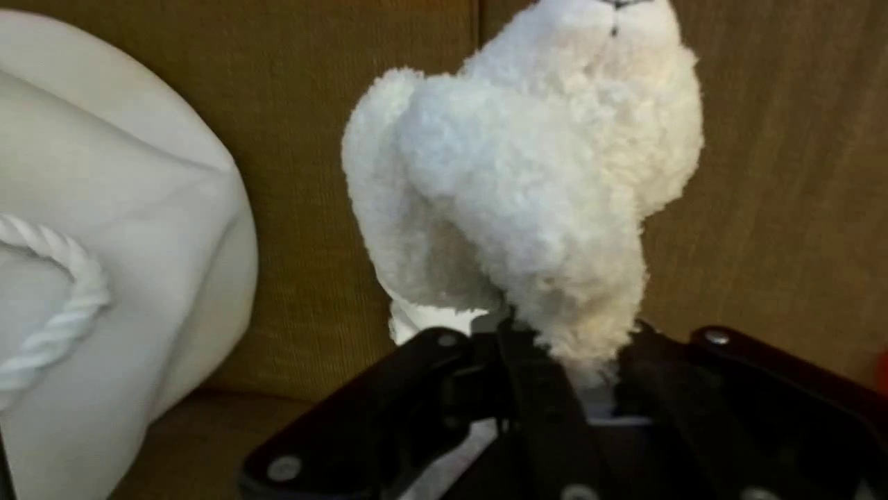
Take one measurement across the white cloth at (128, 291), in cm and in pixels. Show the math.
True size: about 29.2 cm
Edge pixels: (128, 57), (128, 467)
Size in the image = 467 - 57 = 410 px
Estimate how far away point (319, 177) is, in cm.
40.3
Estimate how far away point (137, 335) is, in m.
0.294
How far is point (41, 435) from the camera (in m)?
0.250
